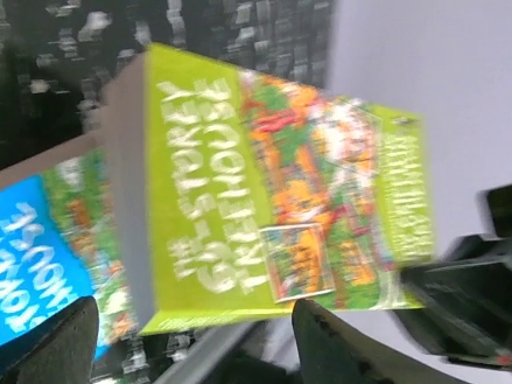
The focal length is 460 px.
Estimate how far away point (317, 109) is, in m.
0.267
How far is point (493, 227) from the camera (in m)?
0.366
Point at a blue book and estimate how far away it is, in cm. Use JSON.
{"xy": [20, 243], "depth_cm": 21.6}
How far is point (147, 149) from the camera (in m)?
0.209
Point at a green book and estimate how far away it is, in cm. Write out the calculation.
Pixel: (266, 193)
Edge pixels: (257, 73), (281, 314)
Span in the image = √((281 - 257)² + (314 - 73)²) = 242 px
Actual span ≈ 13.1 cm
Depth = focal length × actual span / span in the image = 460 × 13.1 / 242 = 24.9 cm
